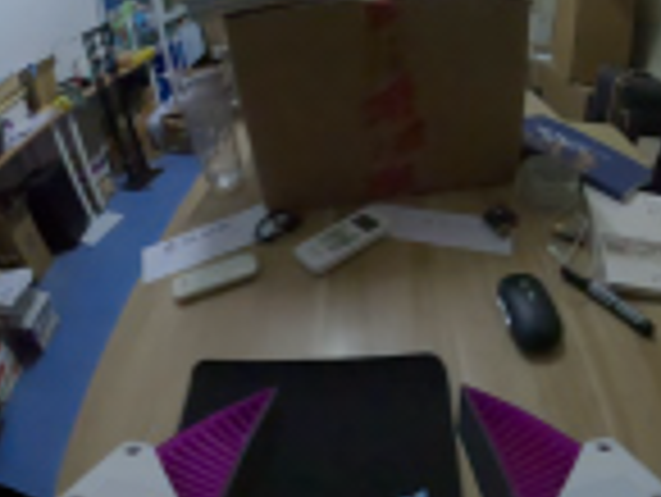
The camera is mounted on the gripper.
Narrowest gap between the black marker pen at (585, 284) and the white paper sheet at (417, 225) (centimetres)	7.8 cm
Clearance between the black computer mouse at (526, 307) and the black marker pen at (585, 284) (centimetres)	6.1 cm
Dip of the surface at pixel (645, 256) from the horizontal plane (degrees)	1°
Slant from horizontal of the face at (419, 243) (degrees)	0°
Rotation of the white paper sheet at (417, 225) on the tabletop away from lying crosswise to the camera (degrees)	22°
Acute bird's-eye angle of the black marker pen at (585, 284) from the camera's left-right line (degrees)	58°
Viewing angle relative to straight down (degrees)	51°
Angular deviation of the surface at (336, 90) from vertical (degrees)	0°
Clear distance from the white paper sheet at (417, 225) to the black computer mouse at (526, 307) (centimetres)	8.5 cm
